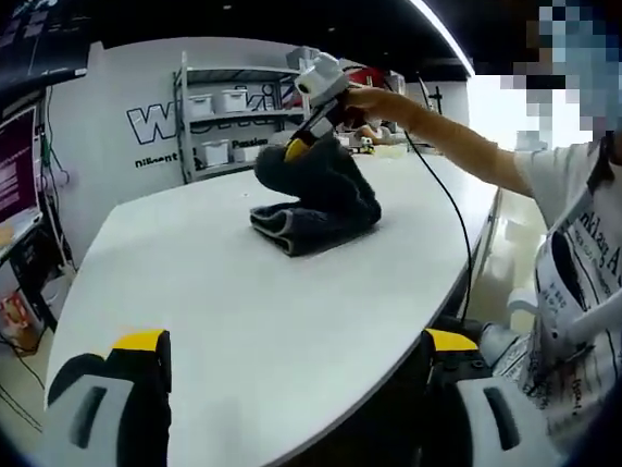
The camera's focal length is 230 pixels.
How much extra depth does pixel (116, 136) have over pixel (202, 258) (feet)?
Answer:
About 4.5 feet.
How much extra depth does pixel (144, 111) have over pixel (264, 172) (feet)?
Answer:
About 4.8 feet.
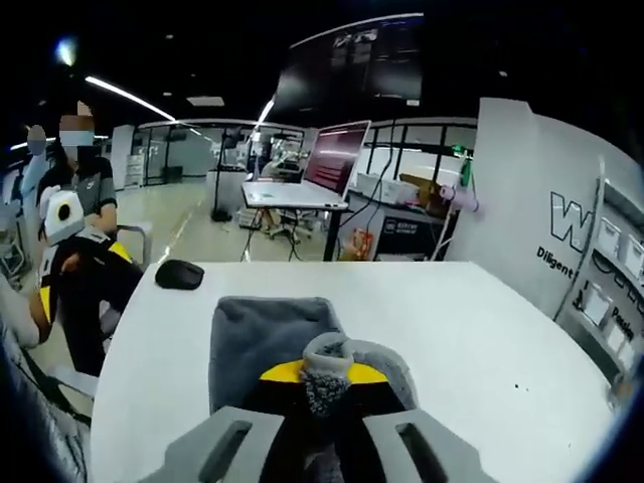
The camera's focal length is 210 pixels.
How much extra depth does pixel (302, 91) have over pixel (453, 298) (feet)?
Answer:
About 0.4 feet.
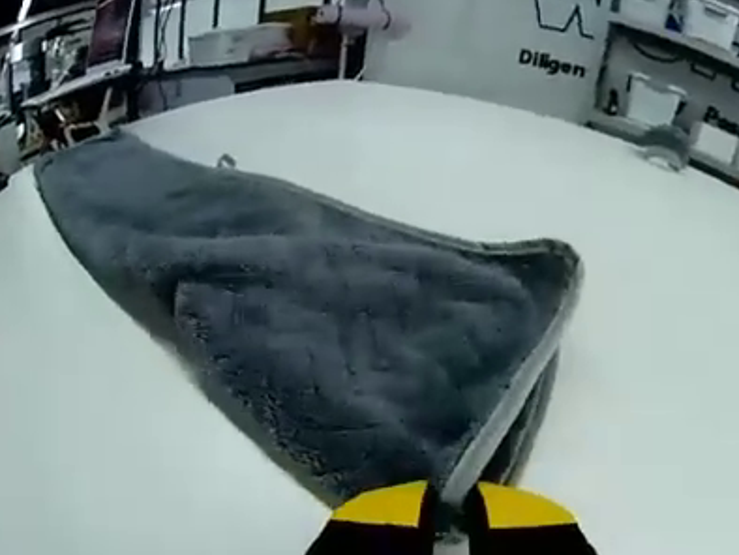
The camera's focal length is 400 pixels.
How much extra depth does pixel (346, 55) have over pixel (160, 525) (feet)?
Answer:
About 7.6 feet.
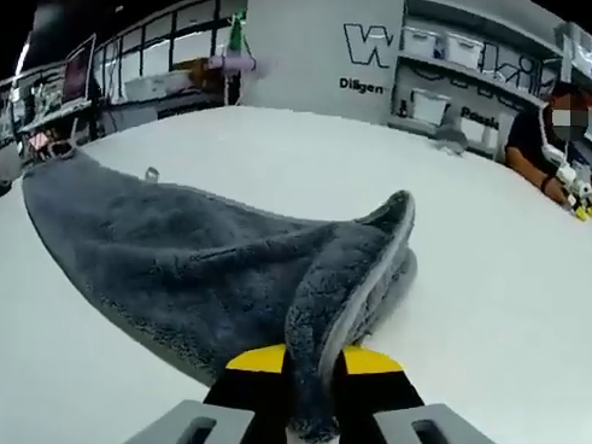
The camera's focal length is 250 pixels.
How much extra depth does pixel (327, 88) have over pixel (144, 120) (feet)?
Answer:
About 1.3 feet.
